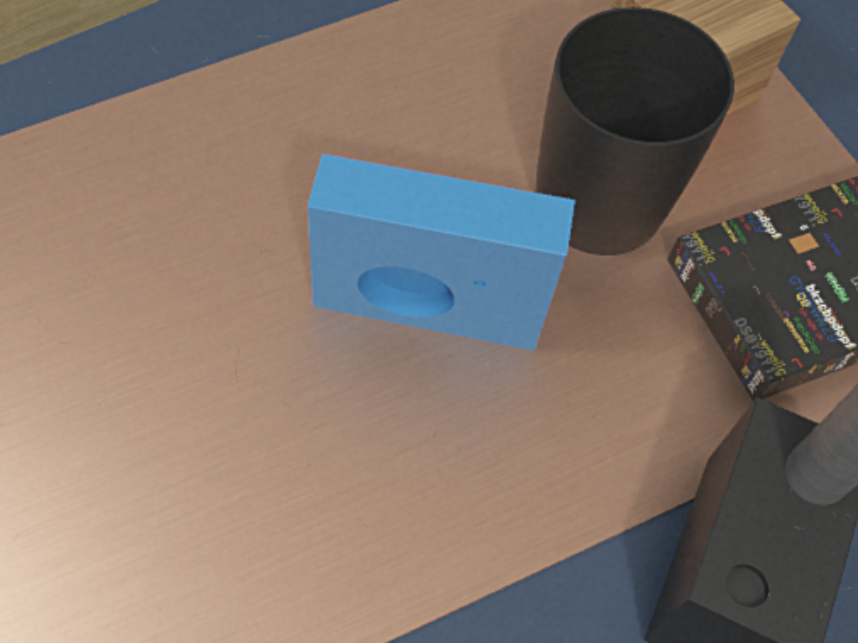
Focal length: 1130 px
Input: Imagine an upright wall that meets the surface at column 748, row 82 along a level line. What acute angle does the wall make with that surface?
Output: 0 degrees
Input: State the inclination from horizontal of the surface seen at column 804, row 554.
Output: 0 degrees
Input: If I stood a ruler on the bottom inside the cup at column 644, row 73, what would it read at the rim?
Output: 8 centimeters
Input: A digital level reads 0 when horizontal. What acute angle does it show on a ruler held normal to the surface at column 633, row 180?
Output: 2 degrees
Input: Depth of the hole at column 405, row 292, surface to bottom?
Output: 1 centimeter
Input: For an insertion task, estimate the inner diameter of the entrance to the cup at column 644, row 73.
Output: 6 centimeters
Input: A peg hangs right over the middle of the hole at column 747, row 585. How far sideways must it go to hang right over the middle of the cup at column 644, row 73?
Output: 18 centimeters
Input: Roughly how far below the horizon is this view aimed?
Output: 63 degrees
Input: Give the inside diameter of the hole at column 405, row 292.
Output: 4 centimeters
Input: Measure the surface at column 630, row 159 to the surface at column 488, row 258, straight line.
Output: 6 centimeters
